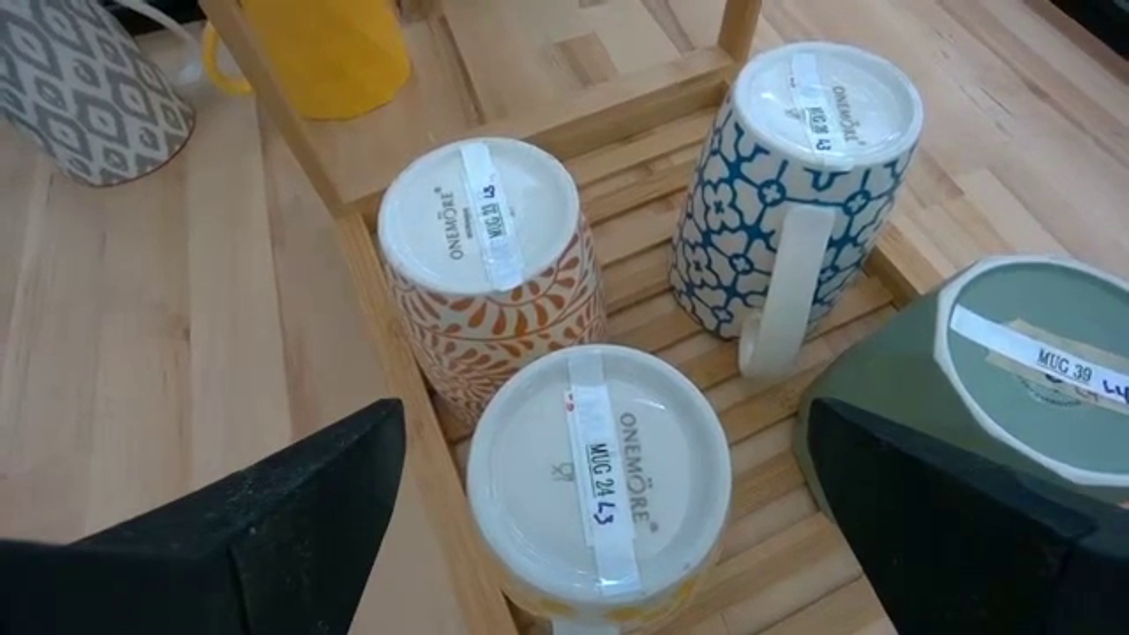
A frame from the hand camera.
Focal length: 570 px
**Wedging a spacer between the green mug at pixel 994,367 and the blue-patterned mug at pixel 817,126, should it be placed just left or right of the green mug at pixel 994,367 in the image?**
Left

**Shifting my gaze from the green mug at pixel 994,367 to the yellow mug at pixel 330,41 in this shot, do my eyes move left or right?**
Left

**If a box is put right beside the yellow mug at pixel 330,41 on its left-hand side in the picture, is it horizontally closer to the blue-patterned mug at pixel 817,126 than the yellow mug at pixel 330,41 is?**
No

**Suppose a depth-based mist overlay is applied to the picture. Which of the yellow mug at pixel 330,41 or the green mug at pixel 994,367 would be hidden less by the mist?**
The green mug

